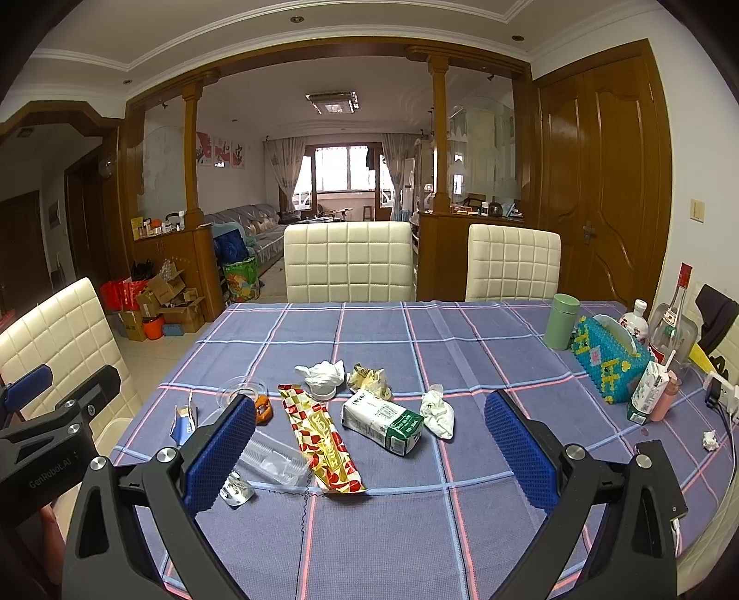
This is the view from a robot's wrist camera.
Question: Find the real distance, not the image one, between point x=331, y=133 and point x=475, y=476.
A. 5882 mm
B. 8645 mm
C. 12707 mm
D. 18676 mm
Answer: A

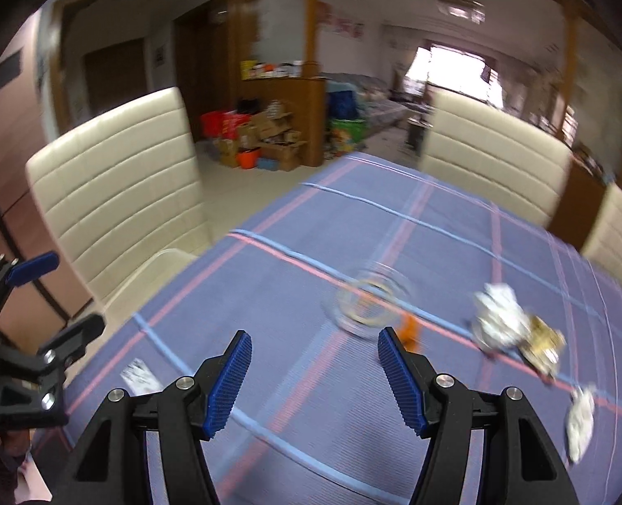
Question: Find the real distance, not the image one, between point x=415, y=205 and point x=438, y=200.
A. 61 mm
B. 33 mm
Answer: A

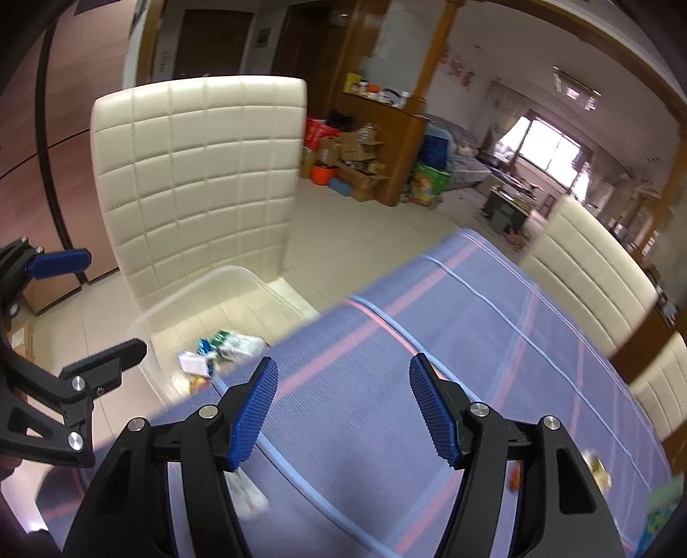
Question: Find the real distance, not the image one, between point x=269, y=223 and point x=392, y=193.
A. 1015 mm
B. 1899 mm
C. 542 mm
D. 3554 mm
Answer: B

